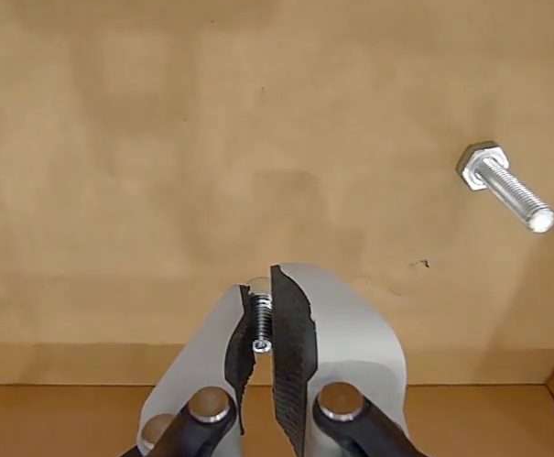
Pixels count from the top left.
For the log: distance between point (157, 454) and the loose bolt near (504, 189)? Answer: about 0.111 meters
If I'm looking through this camera, how far away is point (157, 454)? Answer: about 0.073 meters
Quick check: how far is point (441, 350) from point (11, 370)? Answer: about 0.182 meters
I'd like the distance from the camera to point (386, 9). Answer: about 0.121 meters
How much extra depth does point (441, 350) have over point (385, 418)? Answer: about 0.108 meters
What's the distance from my viewpoint to point (513, 406)? Answer: about 0.187 meters
Please verify whether the lens is less than 0.2 meters from the loose bolt near (504, 189). Yes or no? Answer: yes
